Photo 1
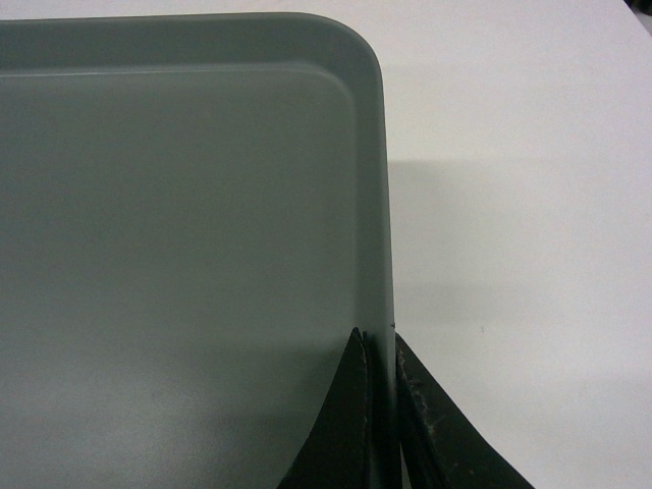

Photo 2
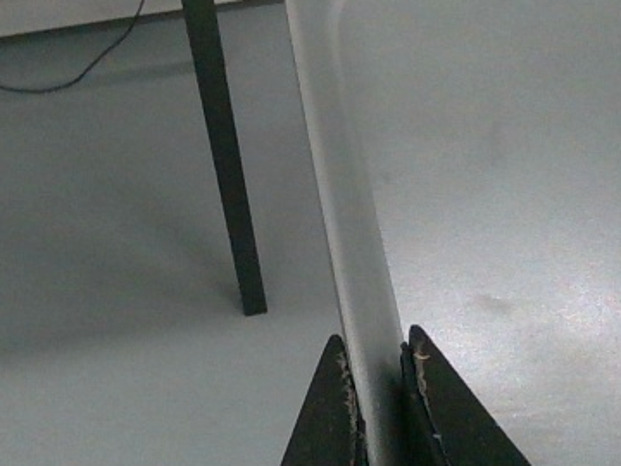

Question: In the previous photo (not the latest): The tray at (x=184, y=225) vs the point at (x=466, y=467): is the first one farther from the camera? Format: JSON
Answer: {"answer": true}

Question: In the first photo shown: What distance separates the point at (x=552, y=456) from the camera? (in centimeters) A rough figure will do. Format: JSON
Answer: {"answer_cm": 16}

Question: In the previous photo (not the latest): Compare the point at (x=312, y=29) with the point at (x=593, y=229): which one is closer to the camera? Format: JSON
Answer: {"answer": "point at (x=312, y=29)"}

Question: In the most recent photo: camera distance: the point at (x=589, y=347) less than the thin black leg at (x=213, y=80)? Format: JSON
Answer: {"answer": true}

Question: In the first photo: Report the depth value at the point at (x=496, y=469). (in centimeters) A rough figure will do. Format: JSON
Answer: {"answer_cm": 6}

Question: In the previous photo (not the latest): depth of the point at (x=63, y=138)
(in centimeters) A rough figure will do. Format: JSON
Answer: {"answer_cm": 14}

